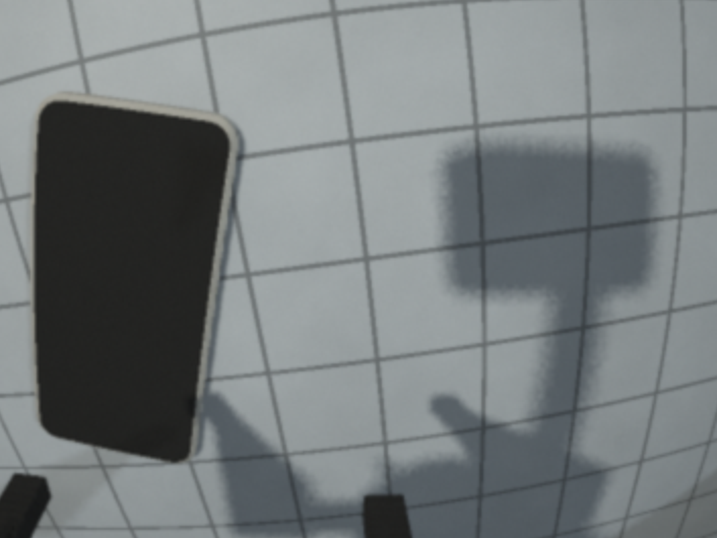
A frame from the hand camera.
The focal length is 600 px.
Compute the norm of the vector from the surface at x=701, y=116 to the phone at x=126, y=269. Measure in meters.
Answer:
About 0.217 meters.
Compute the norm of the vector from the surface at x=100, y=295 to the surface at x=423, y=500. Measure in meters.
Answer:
About 0.166 meters.
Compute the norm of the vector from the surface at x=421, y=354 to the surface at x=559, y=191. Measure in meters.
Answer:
About 0.079 meters.
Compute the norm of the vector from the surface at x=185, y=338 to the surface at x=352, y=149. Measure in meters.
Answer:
About 0.088 meters.
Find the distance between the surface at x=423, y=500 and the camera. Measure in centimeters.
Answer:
About 25.7 centimeters.
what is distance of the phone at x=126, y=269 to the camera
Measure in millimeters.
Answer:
About 193 millimeters.
